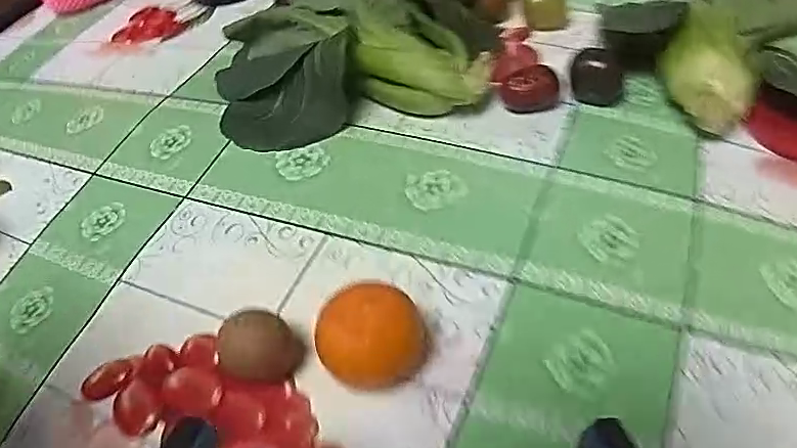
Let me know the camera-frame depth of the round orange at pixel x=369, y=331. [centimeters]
16.7 cm

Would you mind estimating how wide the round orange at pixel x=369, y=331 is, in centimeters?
3.2 cm

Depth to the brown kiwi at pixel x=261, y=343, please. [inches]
6.9 in

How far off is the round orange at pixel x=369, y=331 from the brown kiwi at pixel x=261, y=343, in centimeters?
3.3 cm

